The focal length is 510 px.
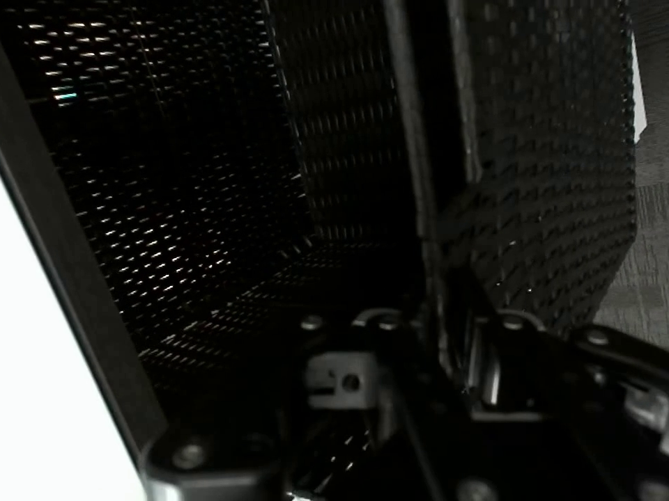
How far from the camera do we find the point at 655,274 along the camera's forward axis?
4.035 ft

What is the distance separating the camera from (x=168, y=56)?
37.2 centimetres

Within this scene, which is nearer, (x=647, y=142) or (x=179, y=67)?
(x=179, y=67)

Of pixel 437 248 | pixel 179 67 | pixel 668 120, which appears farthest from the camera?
pixel 668 120

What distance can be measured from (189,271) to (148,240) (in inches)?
1.41

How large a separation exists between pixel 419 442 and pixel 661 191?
4.349 feet

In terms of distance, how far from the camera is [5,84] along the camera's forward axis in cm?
18.1

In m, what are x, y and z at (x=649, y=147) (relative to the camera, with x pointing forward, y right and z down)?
(1.147, 0.721, -0.237)

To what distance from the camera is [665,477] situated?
70 mm

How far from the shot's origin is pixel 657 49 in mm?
1076

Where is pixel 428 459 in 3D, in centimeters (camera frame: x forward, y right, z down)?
(7.5, 1.4, 3.1)

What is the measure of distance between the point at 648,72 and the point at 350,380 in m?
1.271

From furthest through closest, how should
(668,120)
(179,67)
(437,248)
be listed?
1. (668,120)
2. (179,67)
3. (437,248)

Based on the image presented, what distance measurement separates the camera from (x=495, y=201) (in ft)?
0.601

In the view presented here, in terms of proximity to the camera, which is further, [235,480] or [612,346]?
[612,346]

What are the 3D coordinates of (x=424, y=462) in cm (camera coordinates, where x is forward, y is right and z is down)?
(7.7, 1.4, 3.2)

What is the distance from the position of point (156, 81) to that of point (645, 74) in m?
1.129

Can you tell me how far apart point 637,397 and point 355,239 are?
33.1 centimetres

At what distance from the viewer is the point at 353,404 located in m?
0.121

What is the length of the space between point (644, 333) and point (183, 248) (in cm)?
130.8

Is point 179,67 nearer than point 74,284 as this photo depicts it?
No

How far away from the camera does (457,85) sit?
163 mm

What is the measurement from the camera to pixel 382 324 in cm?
12.5
